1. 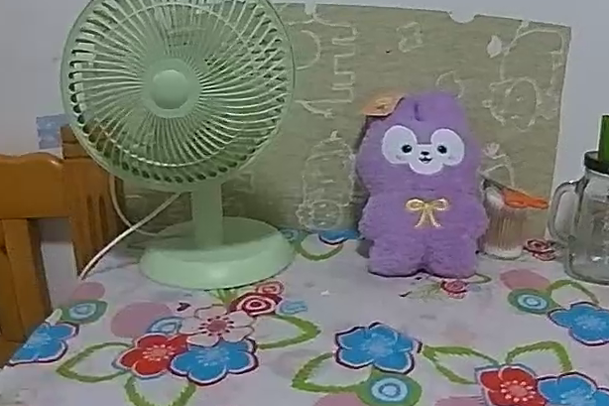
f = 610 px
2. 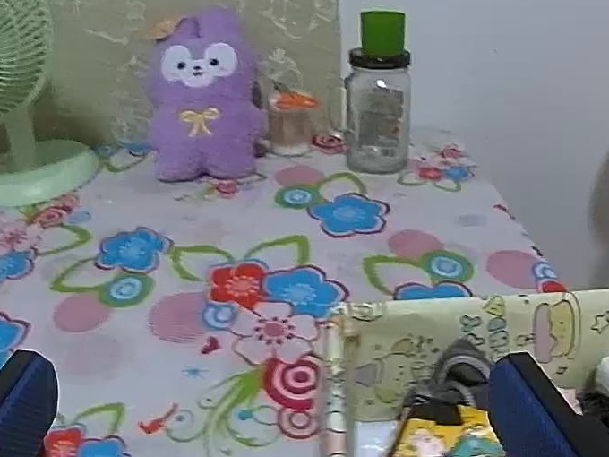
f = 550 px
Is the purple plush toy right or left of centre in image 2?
Left.
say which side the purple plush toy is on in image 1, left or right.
Right.
